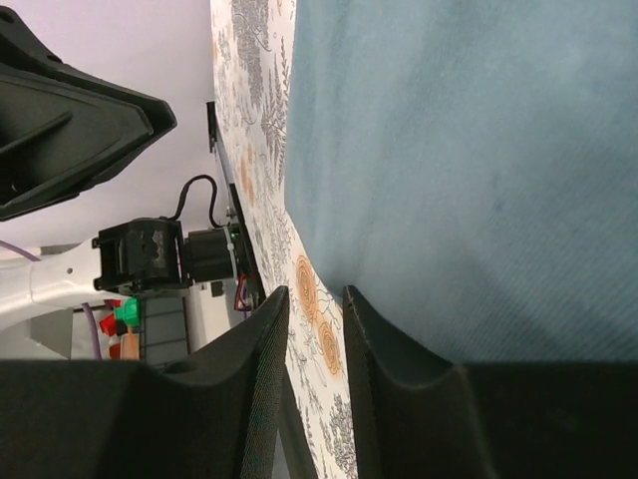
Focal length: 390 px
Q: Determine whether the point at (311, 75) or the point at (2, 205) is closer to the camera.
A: It looks like the point at (311, 75) is nearer.
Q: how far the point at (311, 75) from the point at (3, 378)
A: My estimate is 14.3 centimetres.
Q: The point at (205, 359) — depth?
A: The camera is 7.9 centimetres from the point at (205, 359).
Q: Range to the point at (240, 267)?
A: It's about 45.1 centimetres away.
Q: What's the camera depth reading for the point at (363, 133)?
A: 12.5 centimetres from the camera.
